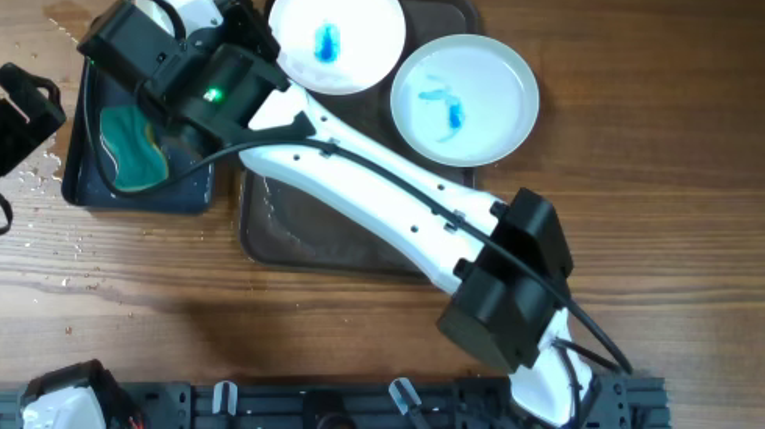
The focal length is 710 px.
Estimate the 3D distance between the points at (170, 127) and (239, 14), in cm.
15.2
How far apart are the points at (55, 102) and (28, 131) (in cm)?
5.4
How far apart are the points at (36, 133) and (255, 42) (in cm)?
20.5
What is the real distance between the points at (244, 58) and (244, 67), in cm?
0.8
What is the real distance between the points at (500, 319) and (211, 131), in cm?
22.6
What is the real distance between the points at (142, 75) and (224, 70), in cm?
7.6
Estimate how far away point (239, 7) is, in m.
0.62
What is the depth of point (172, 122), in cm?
53.0
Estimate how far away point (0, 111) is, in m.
0.58
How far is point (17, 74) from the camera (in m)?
0.59
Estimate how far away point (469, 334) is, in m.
0.48
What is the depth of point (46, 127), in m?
0.60
